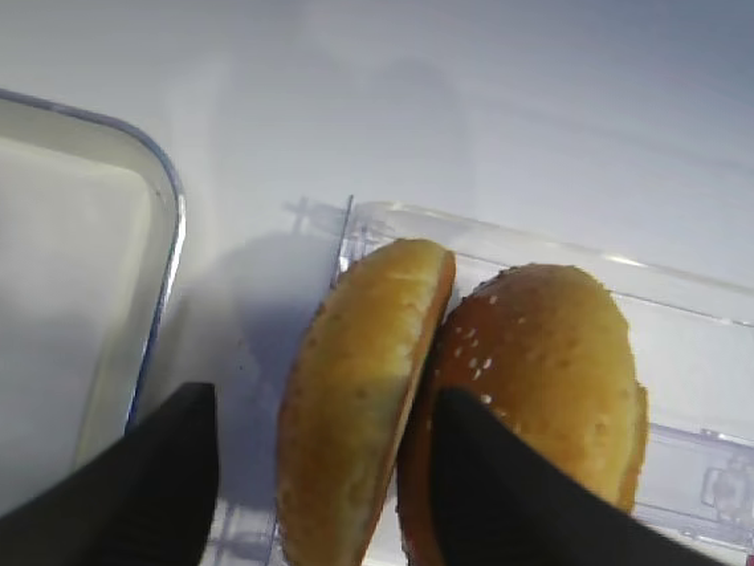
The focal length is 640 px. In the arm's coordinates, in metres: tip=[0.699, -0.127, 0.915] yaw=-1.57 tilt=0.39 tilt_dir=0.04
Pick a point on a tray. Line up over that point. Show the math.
Tray: pixel (691, 322)
Spot straight below the gripper: (331, 407)
Error right in the picture ≈ 0.128 m
Error up in the picture ≈ 0.014 m
Picture right, in the arm's axes = (cos(yaw), sin(yaw)) = (cos(-1.57), sin(-1.57)) = (0.001, -1.000)
Picture up, in the arm's axes = (-sin(yaw), cos(yaw)) = (1.000, 0.001)
Move = error right × picture right + error up × picture up = 0.128 × (0.001, -1.000) + 0.014 × (1.000, 0.001) = (0.014, -0.128) m
Goal = tip + move = (0.699, -0.127) + (0.014, -0.128) = (0.713, -0.255) m
Length of the move = √(0.014² + (-0.128)²) = 0.129 m
Lined up before moving (within 0.02 m)? 0.129 ≥ 0.02, so no
